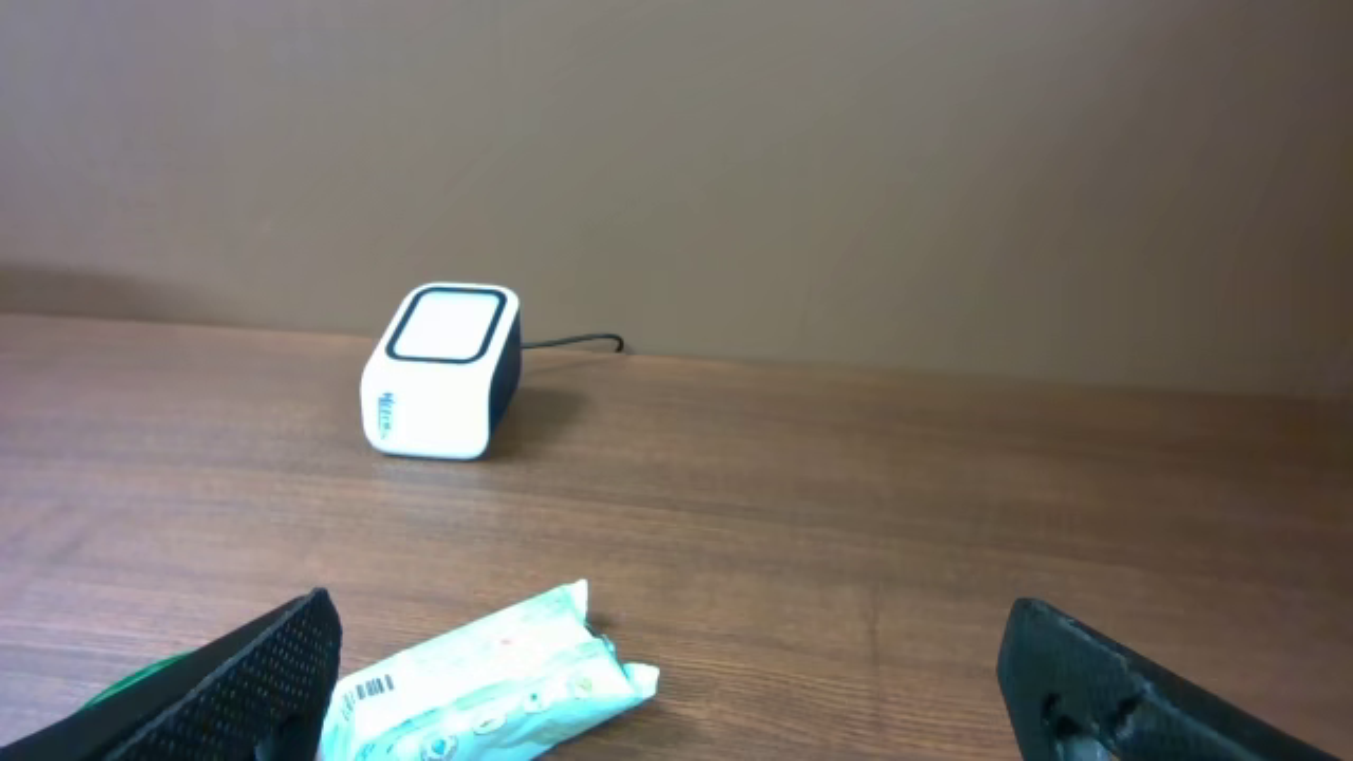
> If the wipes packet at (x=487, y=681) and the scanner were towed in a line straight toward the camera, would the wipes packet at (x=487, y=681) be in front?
yes
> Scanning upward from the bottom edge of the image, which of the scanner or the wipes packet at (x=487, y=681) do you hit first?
the wipes packet
